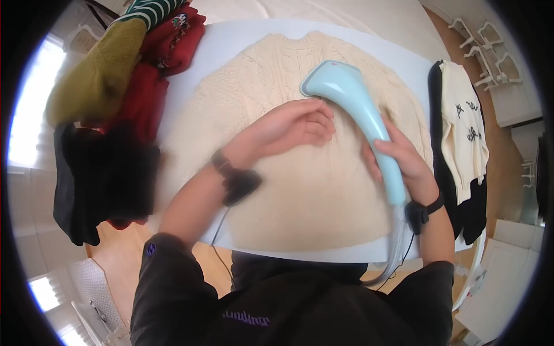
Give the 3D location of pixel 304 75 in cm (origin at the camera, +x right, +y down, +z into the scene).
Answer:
(5.5, -21.5, 32.7)

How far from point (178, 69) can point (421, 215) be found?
2.051 ft

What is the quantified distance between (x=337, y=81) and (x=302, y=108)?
0.10 m

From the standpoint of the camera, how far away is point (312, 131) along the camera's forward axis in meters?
0.31

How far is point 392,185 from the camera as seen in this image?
0.26 m

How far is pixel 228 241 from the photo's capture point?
1.088ft

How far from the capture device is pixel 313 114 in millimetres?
308

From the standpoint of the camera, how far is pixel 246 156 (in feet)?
0.92

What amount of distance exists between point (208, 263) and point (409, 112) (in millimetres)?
1287

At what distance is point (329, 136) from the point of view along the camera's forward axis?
0.29 m

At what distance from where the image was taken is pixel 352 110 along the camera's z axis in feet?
0.87

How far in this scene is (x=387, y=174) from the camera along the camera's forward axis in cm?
25.8

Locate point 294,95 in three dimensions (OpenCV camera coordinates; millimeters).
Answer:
(31, -162, 326)

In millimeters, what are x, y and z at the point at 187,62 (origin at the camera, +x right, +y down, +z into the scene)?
(-225, -283, 325)

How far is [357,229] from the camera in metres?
0.32

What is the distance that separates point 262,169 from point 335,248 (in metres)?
0.21
